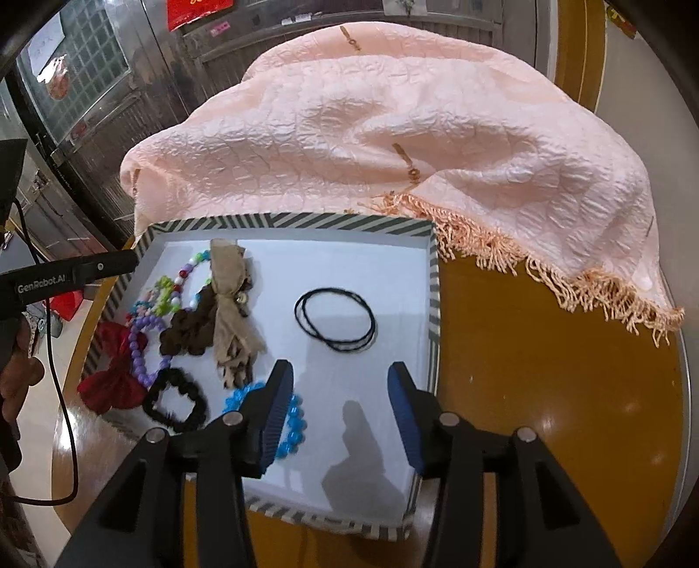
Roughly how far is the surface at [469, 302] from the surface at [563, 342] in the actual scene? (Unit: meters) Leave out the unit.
0.100
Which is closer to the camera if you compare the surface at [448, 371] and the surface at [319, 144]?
surface at [448, 371]
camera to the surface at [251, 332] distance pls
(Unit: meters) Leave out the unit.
0.197
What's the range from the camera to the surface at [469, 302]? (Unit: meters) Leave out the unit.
0.206
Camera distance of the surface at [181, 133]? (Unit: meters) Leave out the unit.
0.241
